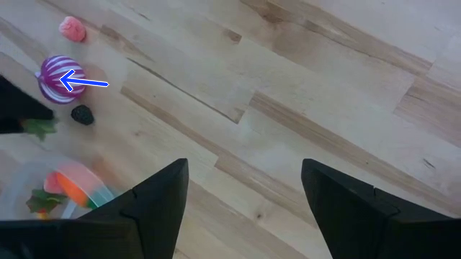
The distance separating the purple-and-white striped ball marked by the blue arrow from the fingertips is 27 centimetres.
